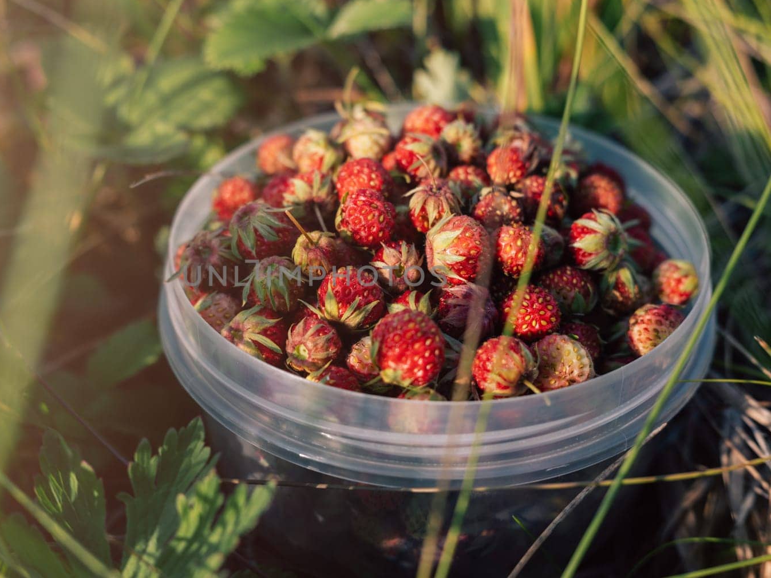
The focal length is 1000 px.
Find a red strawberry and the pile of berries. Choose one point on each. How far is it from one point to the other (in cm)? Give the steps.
Red strawberry: at (408, 348), depth ~ 19.2 cm
Pile of berries: at (432, 260), depth ~ 21.0 cm
Difference in the image plane ~ 1.8 cm
Depth difference = 21.0 - 19.2 = 1.8 cm
Straight-line distance = sqrt(difference in the image plane**2 + depth difference**2) = sqrt(1.8**2 + 1.8**2) = 2.5 cm
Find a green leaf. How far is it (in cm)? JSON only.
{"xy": [72, 495], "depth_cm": 20.8}
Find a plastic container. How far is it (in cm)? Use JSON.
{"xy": [430, 429], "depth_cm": 19.5}
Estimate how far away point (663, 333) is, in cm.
21.1
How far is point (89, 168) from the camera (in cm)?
30.9
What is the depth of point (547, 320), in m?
0.205
